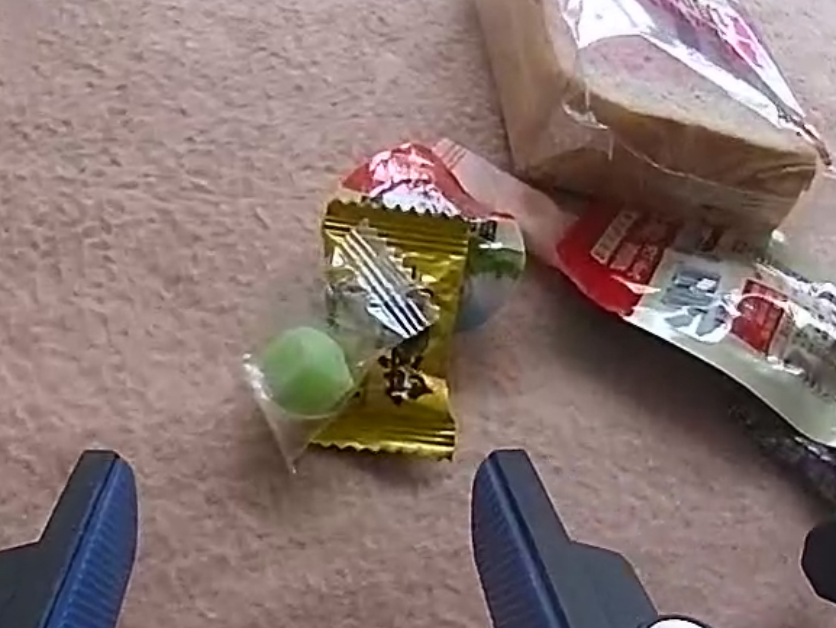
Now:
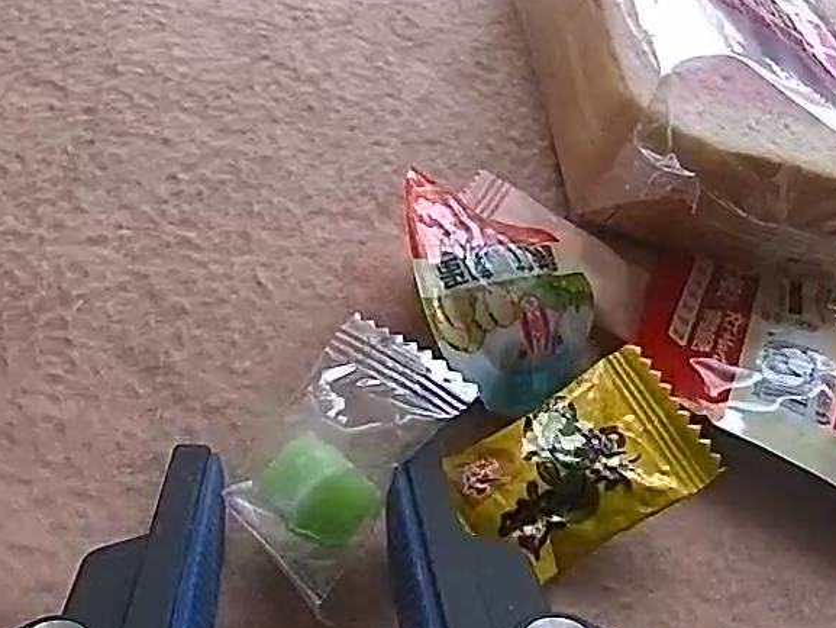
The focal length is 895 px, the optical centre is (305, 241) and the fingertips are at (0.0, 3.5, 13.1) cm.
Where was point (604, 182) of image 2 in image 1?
[540, 141]
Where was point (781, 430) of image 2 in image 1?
[685, 330]
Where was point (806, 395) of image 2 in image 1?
[707, 306]
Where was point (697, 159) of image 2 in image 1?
[613, 118]
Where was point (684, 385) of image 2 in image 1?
[601, 295]
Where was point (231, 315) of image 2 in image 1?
[237, 241]
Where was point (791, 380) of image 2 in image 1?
[696, 295]
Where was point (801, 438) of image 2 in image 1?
[703, 338]
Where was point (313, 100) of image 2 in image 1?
[301, 82]
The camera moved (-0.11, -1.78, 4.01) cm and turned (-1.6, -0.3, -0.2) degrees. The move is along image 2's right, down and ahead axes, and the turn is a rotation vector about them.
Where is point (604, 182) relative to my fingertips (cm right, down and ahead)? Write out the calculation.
In image 1: (540, 141)
Lens distortion: small
With the camera's turn undone = (540, 141) rotated by (1.6, 0.3, 0.2) degrees = (546, 116)
Shift in y = 116 - 182 = -66 px
Pixels from centre = 116 - 241 = -125 px
Depth = (focal length × move down - pixels from centre × move ahead) / shift = (895 × (-1.78) - (-125) × 4.01) / (-66) = (-1593.1 - (-501.25)) / (-66) = -1091.85 / (-66) = 16.5 cm
Right of the camera ≈ 5.8 cm
Down from the camera ≈ -1.2 cm
From the fingertips = (right, down, depth) - fingertips = (5.8, -1.2, 16.5) - (0.0, 3.5, 13.1) = (5.8, -4.7, 3.4) cm
Between the fingers? no
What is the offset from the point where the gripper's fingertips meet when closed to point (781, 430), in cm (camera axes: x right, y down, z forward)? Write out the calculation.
In image 1: (685, 330)
Lens distortion: too large to triangulate
Depth ≈ 14.0 cm
Right of the camera ≈ 8.4 cm
Down from the camera ≈ 3.3 cm
From the fingertips = (right, down, depth) - fingertips = (8.4, 3.3, 14.0) - (0.0, 3.5, 13.1) = (8.4, -0.2, 0.9) cm
Between the fingers? no
